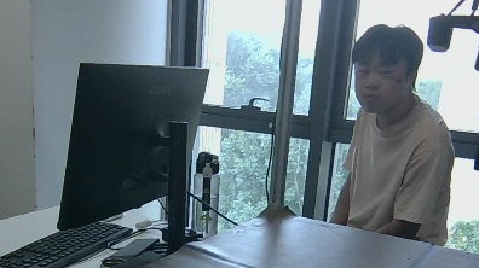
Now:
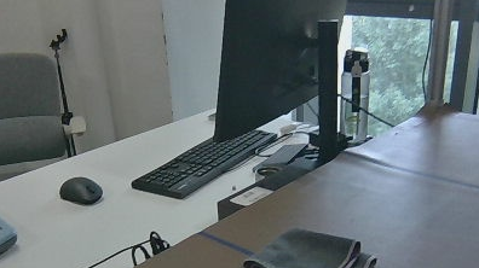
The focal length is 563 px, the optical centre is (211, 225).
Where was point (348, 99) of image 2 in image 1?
[199, 198]
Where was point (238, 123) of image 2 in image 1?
[85, 212]
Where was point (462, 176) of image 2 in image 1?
out of view
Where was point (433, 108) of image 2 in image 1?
[275, 210]
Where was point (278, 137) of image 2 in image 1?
[133, 231]
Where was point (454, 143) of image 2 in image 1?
[288, 241]
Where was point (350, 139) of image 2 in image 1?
[200, 236]
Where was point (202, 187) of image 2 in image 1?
out of view
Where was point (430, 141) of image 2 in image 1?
[267, 240]
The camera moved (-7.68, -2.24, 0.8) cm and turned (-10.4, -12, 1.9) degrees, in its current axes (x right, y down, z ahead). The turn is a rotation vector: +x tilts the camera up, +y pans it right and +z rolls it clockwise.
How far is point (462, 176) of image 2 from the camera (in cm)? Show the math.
In image 1: out of view, so can't triangulate
Depth ≈ 97.1 cm
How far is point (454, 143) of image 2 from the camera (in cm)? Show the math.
In image 1: (288, 241)
Lens distortion: small
Without the rotation = (288, 241) rotated by (10.4, 12, -1.9) degrees = (414, 131)
Parallax in x = 414 − 454 = -40 px
Pixels from centre = 414 − 211 = 203 px
Depth = (focal length × move right − pixels from centre × move ahead) ÷ parallax = (563 × (-7.68) − 203 × 0.8) ÷ (-40) = (-4323.84 − 162.4) ÷ (-40) = -4486.24 ÷ (-40) = 112.2 cm
